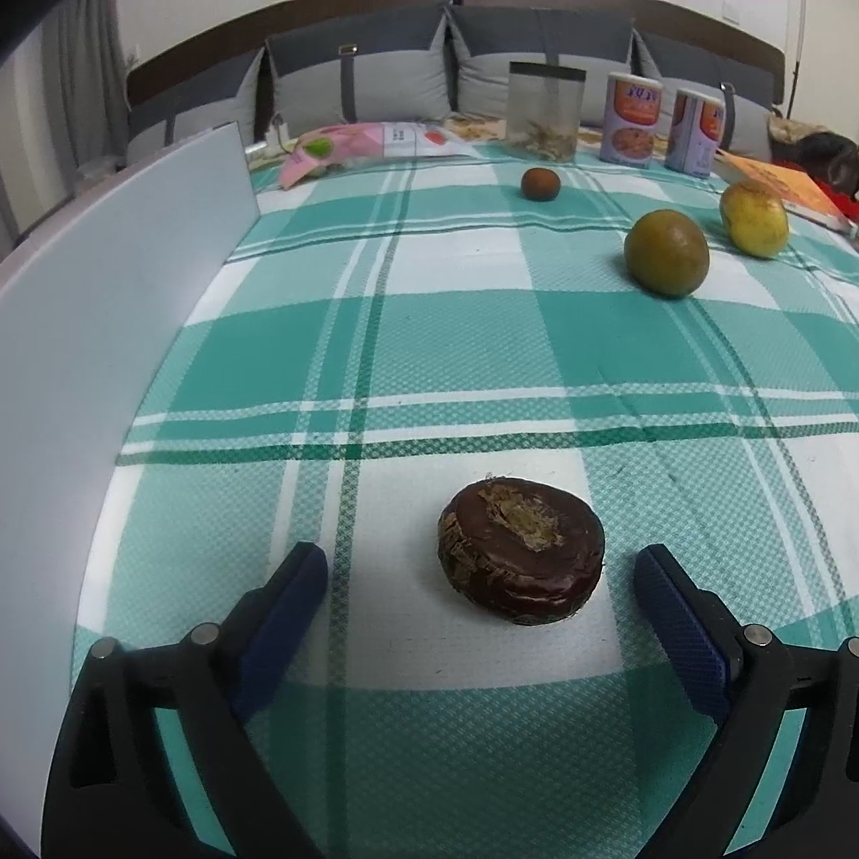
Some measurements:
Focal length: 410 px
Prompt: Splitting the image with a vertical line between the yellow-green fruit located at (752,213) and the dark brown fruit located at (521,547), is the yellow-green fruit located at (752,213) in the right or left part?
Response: Right.

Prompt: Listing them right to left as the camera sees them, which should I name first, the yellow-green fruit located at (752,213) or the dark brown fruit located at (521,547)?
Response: The yellow-green fruit.

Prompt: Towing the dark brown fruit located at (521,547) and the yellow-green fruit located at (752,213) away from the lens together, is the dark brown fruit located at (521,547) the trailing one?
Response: Yes.

